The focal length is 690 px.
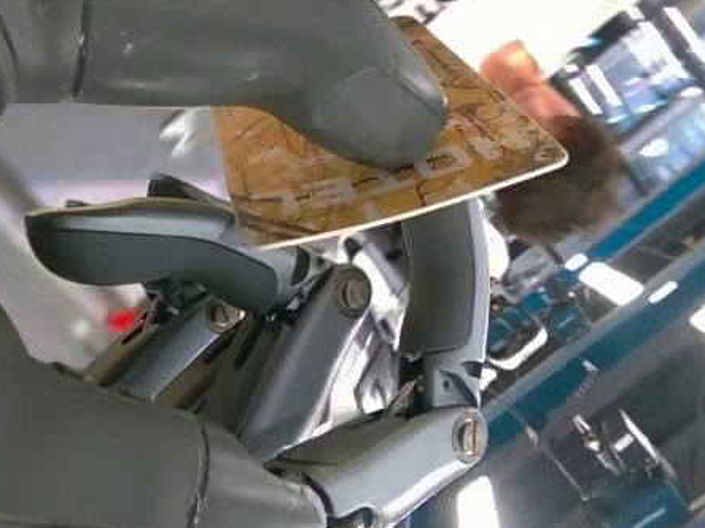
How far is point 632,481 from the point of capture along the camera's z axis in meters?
2.148

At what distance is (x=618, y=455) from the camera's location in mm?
2148

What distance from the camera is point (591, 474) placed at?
2259 millimetres

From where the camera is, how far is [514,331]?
2.220m

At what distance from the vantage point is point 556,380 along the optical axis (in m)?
3.986
